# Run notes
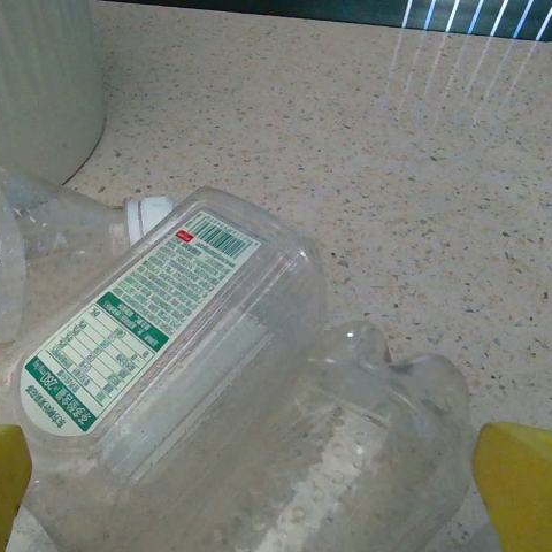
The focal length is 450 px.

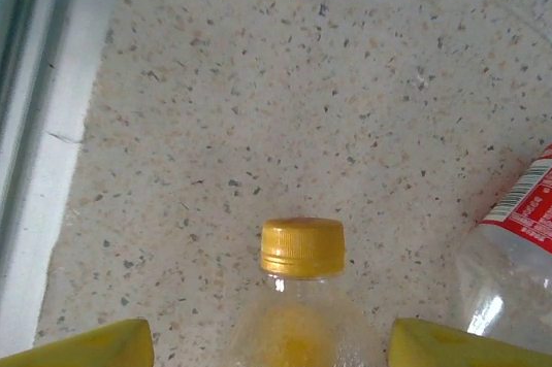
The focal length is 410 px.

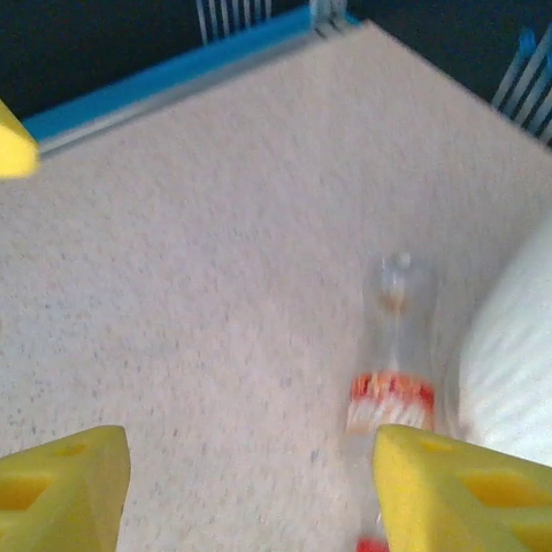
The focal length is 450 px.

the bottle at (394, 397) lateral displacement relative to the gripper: 105 millimeters to the right.
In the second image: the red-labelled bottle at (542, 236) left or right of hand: Right.
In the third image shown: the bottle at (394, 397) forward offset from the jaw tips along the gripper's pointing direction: 182 millimeters.
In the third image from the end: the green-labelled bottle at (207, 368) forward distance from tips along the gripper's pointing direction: 27 millimeters.
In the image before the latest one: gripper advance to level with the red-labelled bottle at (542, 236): 57 millimeters.
